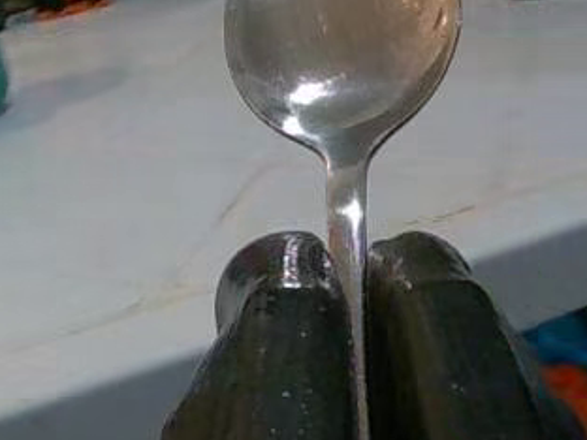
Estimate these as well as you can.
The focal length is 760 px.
In camera coordinates, the spot at (411,388) has a depth of 67 mm.
In this image, the depth of the spot at (281,418) is roughly 61 mm.
The picture puts the spot at (110,185) at a depth of 360 mm.
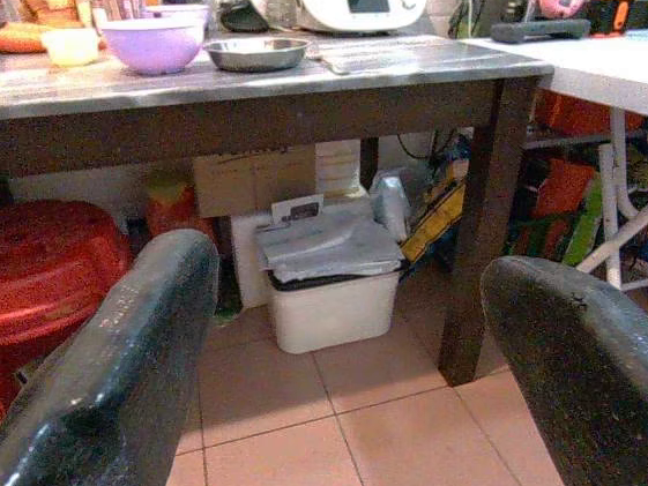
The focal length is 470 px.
In camera coordinates, the spot at (337,231) has a depth of 1138 mm.
In this image, the depth of the spot at (273,140) is roughly 645 mm.
The picture puts the spot at (171,285) at a depth of 76 mm.
